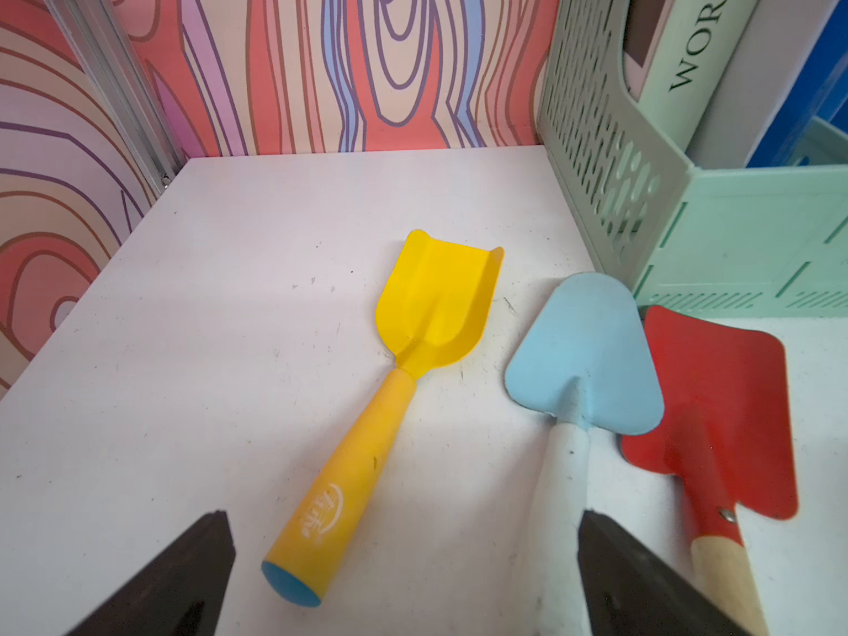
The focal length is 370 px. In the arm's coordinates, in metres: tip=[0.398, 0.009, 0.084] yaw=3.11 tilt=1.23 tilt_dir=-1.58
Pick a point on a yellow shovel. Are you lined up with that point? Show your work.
Yellow shovel: at (434, 305)
Where the gripper would land if it went straight down: (411, 594)
Error right in the image ≈ 0.018 m
Error up in the image ≈ 0.142 m
Image right, in the arm's axes = (cos(yaw), sin(yaw)) = (cos(3.11), sin(3.11)) = (-1.000, 0.032)
Image up, in the arm's axes = (-sin(yaw), cos(yaw)) = (-0.032, -1.000)
Move = error right * image right + error up * image up = 0.018 * (-1.000, 0.032) + 0.142 * (-0.032, -1.000) = (-0.023, -0.141) m
Target = tip + move = (0.398, 0.009) + (-0.023, -0.141) = (0.375, -0.132) m
Distance to move = sqrt((-0.023)^2 + (-0.141)^2) = 0.143 m
Lined up (within 0.02 m)? 0.143 >= 0.02, so no
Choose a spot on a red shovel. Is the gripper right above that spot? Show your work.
Red shovel: at (721, 440)
Where the gripper would land if it went straight down: (411, 594)
Error right in the image ≈ 0.149 m
Error up in the image ≈ 0.056 m
Image right, in the arm's axes = (cos(yaw), sin(yaw)) = (cos(3.11), sin(3.11)) = (-1.000, 0.032)
Image up, in the arm's axes = (-sin(yaw), cos(yaw)) = (-0.032, -1.000)
Move = error right * image right + error up * image up = 0.149 * (-1.000, 0.032) + 0.056 * (-0.032, -1.000) = (-0.151, -0.051) m
Target = tip + move = (0.398, 0.009) + (-0.151, -0.051) = (0.247, -0.042) m
Distance to move = sqrt((-0.151)^2 + (-0.051)^2) = 0.159 m
Lined up (within 0.02 m)? 0.159 >= 0.02, so no
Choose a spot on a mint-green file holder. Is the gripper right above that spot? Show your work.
Mint-green file holder: at (758, 242)
Where the gripper would land if it went straight down: (411, 594)
Error right in the image ≈ 0.177 m
Error up in the image ≈ 0.127 m
Image right, in the arm's axes = (cos(yaw), sin(yaw)) = (cos(3.11), sin(3.11)) = (-1.000, 0.032)
Image up, in the arm's axes = (-sin(yaw), cos(yaw)) = (-0.032, -1.000)
Move = error right * image right + error up * image up = 0.177 * (-1.000, 0.032) + 0.127 * (-0.032, -1.000) = (-0.181, -0.121) m
Target = tip + move = (0.398, 0.009) + (-0.181, -0.121) = (0.217, -0.112) m
Distance to move = sqrt((-0.181)^2 + (-0.121)^2) = 0.218 m
Lined up (within 0.02 m)? 0.218 >= 0.02, so no
